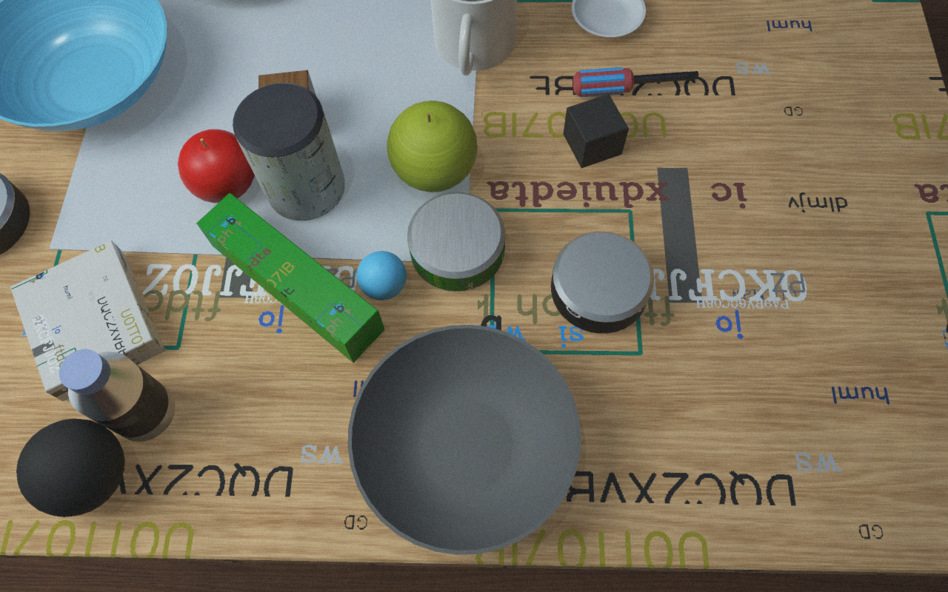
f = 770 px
Q1. distance camera point 882,137
a: 737 millimetres
b: 496 millimetres
A1. a

Q2. depth from camera for the ball at 70,468
a: 553 millimetres
b: 1021 millimetres
c: 300 millimetres
d: 1885 millimetres
A2. a

Q3. Please give distance of the mug at 477,27 from the bowl at 77,60.
a: 88 millimetres
b: 192 millimetres
c: 415 millimetres
A3. c

Q4. Find the real distance, not the image one, between the can at 456,241 and the ball at 70,468.
a: 686 millimetres
b: 169 millimetres
c: 84 millimetres
d: 340 millimetres
A4. d

Q5. What's the range from the camera to point 583,111?
a: 705 millimetres
b: 361 millimetres
A5. a

Q6. The bowl at 77,60 and the can at 456,241: which of them is farther from the lens?
a: the bowl
b: the can
A6. a

Q7. How distant is point 583,111 from point 247,171?
a: 309 millimetres
b: 214 millimetres
c: 148 millimetres
A7. a

